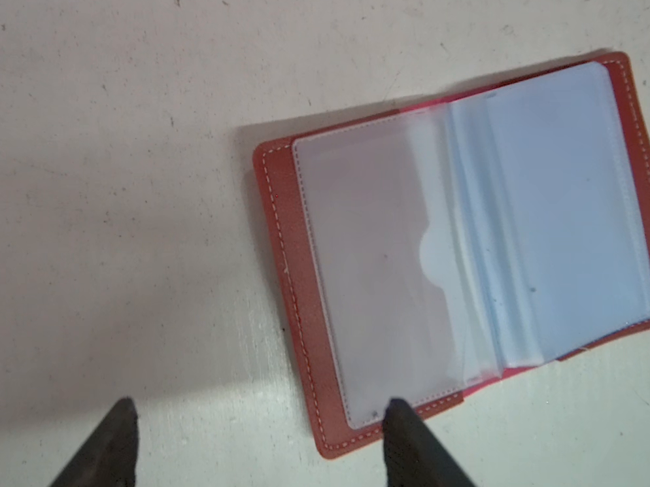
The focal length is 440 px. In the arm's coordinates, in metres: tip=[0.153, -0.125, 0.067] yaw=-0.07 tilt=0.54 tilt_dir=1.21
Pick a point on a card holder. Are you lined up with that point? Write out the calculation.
Card holder: at (465, 254)
Spot straight below the gripper: (228, 344)
Gap right in the picture ≈ 0.087 m
Gap up in the picture ≈ 0.028 m
Picture right, in the arm's axes = (cos(yaw), sin(yaw)) = (cos(-0.07), sin(-0.07)) = (0.998, -0.070)
Picture up, in the arm's axes = (-sin(yaw), cos(yaw)) = (0.070, 0.998)
Move = gap right * picture right + gap up * picture up = 0.087 * (0.998, -0.070) + 0.028 * (0.070, 0.998) = (0.089, 0.022) m
Goal = tip + move = (0.153, -0.125) + (0.089, 0.022) = (0.242, -0.103) m
Length of the move = sqrt(0.089^2 + 0.022^2) = 0.092 m
Lined up (within 0.02 m)? 0.092 >= 0.02, so no
